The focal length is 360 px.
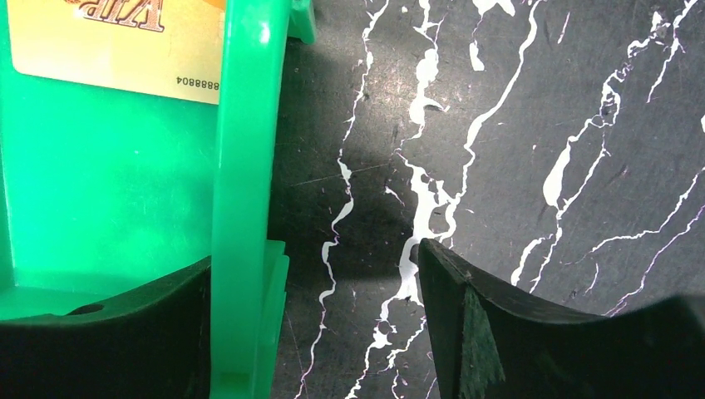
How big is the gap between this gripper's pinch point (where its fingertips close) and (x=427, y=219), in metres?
0.04

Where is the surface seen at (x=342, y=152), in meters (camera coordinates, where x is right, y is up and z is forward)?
(-0.005, 0.021, 0.148)

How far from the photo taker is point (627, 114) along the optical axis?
0.495ft

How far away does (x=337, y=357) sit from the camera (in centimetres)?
17.5

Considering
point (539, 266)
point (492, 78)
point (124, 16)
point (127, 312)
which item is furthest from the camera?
point (539, 266)

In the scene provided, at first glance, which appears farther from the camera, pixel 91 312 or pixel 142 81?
pixel 142 81

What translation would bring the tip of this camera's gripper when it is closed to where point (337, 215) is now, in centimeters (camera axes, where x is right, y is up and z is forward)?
(0.1, 1.2, 0.6)

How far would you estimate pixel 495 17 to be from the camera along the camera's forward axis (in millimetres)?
137

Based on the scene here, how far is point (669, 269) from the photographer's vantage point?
174 millimetres

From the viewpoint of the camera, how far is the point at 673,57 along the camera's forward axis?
146mm

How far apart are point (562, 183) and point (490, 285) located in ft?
0.30

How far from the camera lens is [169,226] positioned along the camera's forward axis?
0.481ft

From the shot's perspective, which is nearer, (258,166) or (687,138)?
(258,166)

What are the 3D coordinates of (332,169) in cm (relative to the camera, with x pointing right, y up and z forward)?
(-0.8, 1.4, 14.9)

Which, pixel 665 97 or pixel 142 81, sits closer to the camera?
pixel 142 81

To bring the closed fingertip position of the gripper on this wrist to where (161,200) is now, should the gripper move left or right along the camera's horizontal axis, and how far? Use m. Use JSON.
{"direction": "left", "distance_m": 0.069}

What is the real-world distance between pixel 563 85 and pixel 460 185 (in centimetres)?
5.8

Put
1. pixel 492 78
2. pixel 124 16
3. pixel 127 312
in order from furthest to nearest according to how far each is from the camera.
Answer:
pixel 492 78, pixel 124 16, pixel 127 312

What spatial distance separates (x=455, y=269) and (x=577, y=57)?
106 mm

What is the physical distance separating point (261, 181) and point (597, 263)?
0.552ft

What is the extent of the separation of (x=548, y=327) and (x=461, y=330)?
42 millimetres

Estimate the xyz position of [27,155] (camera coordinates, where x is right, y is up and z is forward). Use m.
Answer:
(-0.124, 0.018, 0.136)

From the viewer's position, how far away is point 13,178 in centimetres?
13.7

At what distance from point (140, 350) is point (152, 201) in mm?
90

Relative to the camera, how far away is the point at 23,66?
0.406 feet

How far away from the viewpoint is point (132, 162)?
13.9cm

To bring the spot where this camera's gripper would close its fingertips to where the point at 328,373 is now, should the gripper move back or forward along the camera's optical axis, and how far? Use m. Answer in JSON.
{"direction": "forward", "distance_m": 0.028}
